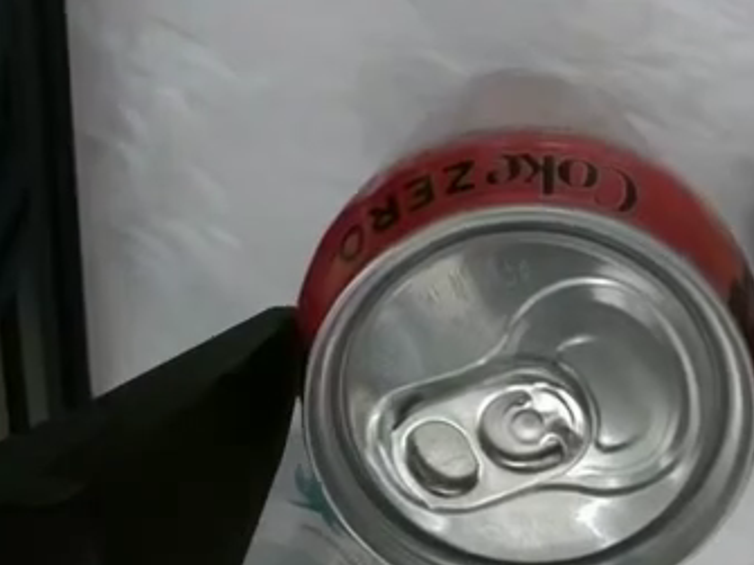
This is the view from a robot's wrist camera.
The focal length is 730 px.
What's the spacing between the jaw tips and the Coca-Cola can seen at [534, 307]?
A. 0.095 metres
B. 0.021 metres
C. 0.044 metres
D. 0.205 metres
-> B
